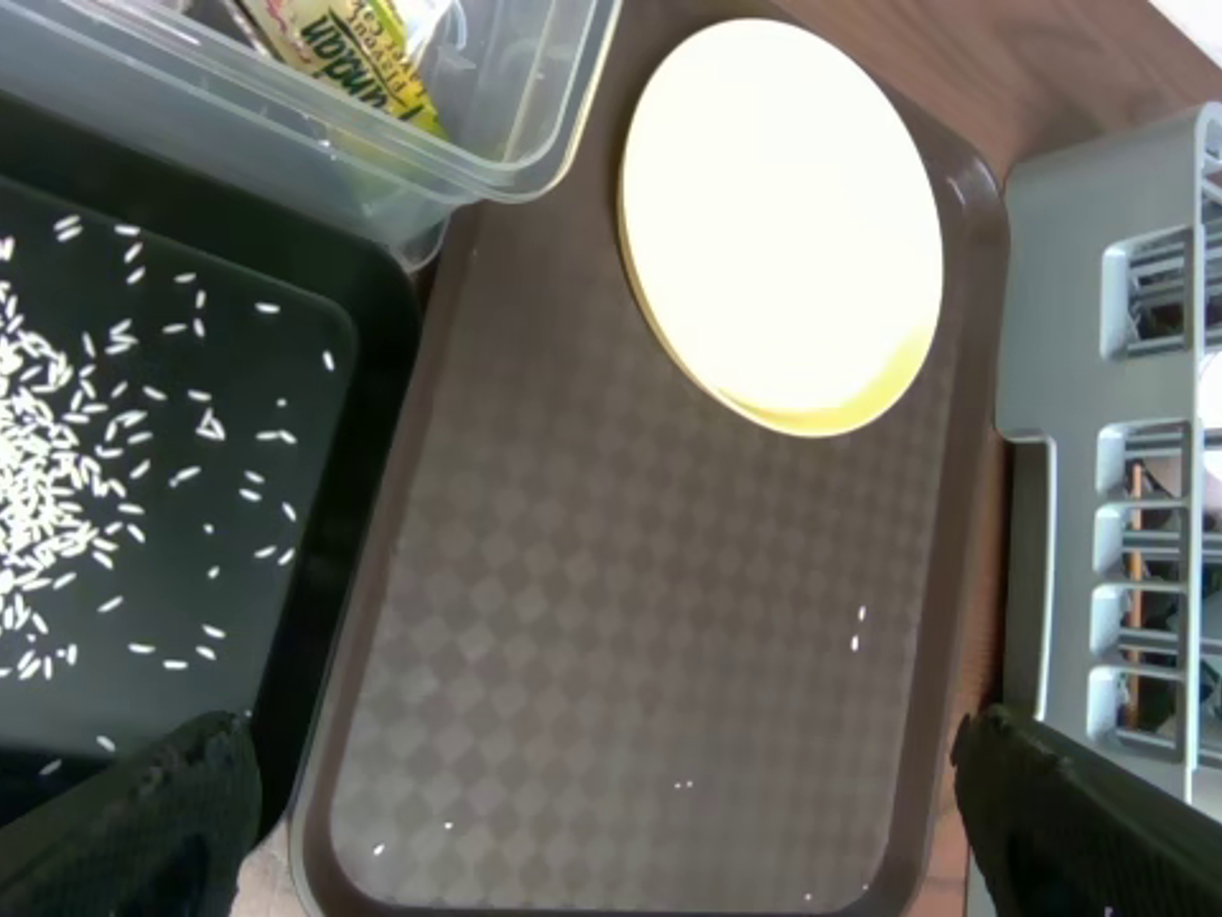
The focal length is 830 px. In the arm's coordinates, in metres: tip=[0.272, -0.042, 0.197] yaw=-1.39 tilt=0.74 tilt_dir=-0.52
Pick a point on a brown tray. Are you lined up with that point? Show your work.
Brown tray: pixel (614, 737)
Where the gripper would land if lowered straight down: (283, 608)
Offset right in the image ≈ 0.127 m
Offset up in the image ≈ -0.056 m
Image right, in the arm's axes = (cos(yaw), sin(yaw)) = (cos(-1.39), sin(-1.39)) = (0.180, -0.984)
Image up, in the arm's axes = (-sin(yaw), cos(yaw)) = (0.984, 0.180)
Move = offset right × image right + offset up × image up = 0.127 × (0.180, -0.984) + (-0.056) × (0.984, 0.180) = (-0.032, -0.135) m
New position = tip + move = (0.272, -0.042) + (-0.032, -0.135) = (0.240, -0.177) m
Length of the move = √((-0.032)² + (-0.135)²) = 0.139 m
Lined up (within 0.02 m)? 0.139 ≥ 0.02, so no
